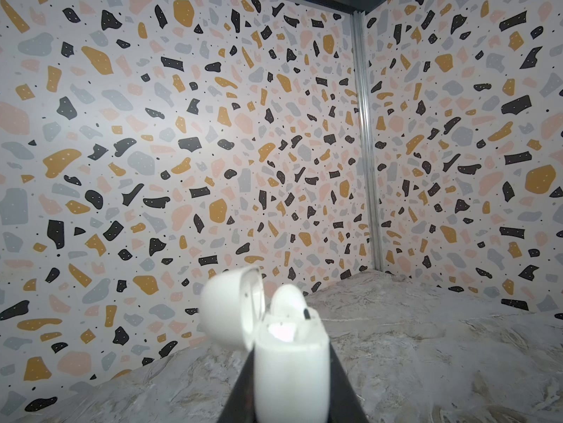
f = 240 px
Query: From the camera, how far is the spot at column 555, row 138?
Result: ~53.7 cm
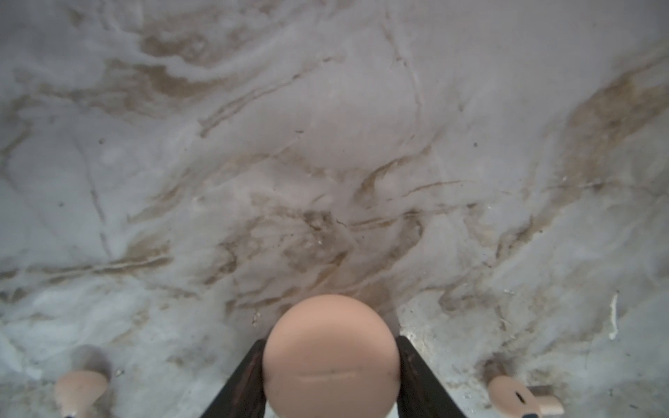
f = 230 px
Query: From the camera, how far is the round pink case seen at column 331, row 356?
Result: ~7.7 cm
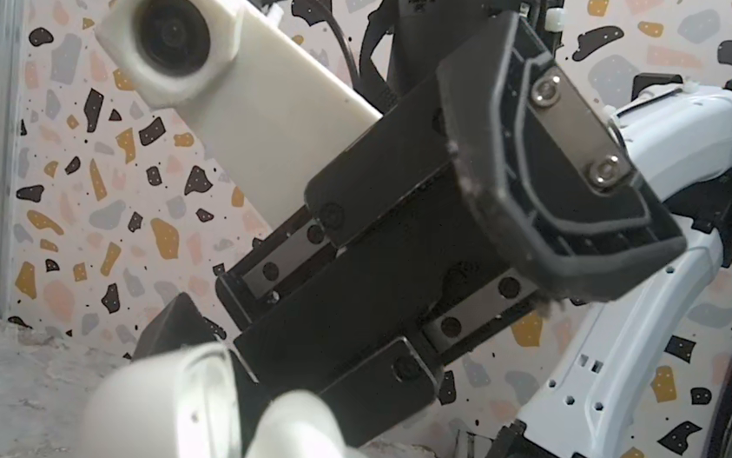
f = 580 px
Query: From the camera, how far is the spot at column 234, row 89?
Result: ~17.4 cm
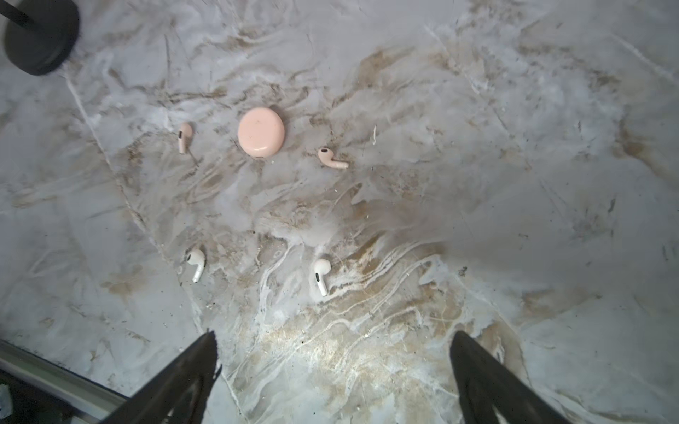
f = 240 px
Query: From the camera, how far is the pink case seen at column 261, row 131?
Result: ~24.2 cm
